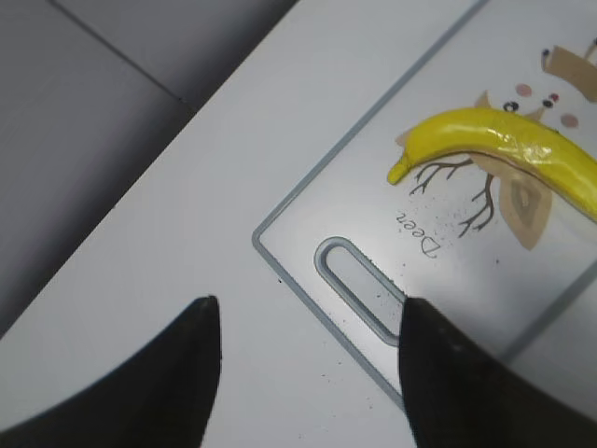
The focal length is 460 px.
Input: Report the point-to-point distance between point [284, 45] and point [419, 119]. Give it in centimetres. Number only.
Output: 16.0
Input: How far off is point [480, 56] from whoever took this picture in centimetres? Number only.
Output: 39.1
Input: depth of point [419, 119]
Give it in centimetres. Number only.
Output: 39.8
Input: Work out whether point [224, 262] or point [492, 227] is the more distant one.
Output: point [224, 262]
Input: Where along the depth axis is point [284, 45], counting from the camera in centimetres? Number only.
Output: 46.0
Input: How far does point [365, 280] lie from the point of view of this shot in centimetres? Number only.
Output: 38.9
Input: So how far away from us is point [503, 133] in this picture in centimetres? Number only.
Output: 34.1
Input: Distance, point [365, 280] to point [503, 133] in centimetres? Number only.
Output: 15.8
